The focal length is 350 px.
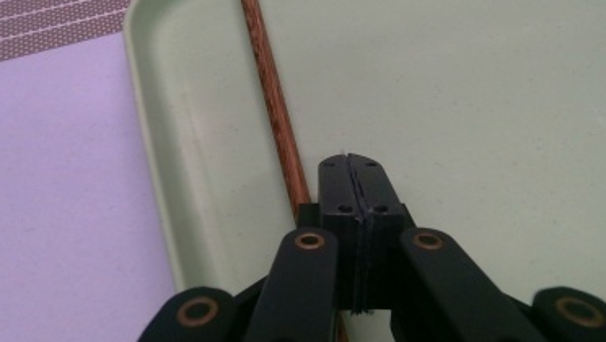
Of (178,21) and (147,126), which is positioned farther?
(178,21)

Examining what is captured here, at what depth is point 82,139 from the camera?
0.13 metres

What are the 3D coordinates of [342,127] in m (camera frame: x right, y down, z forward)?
(0.015, -0.016, 0.128)

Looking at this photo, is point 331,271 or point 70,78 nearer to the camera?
point 331,271

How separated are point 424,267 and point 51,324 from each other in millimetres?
108

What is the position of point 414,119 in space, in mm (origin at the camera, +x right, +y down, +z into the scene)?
(41, -19, 129)

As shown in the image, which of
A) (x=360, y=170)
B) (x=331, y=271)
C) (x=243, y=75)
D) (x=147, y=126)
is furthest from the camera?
(x=243, y=75)

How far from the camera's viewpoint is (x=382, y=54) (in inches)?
5.60

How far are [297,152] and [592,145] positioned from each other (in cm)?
10.6

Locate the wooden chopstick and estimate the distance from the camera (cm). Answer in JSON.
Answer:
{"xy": [269, 92], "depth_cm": 13.4}

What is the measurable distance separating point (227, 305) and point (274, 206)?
61 mm

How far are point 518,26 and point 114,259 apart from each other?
0.590 ft

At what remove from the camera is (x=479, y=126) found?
0.419 feet

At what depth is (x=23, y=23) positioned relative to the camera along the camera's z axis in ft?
0.51

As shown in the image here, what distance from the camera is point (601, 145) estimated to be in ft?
0.41

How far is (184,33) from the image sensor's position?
14.9 centimetres

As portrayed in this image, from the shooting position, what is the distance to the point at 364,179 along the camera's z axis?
0.284ft

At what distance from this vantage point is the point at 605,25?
0.484 ft
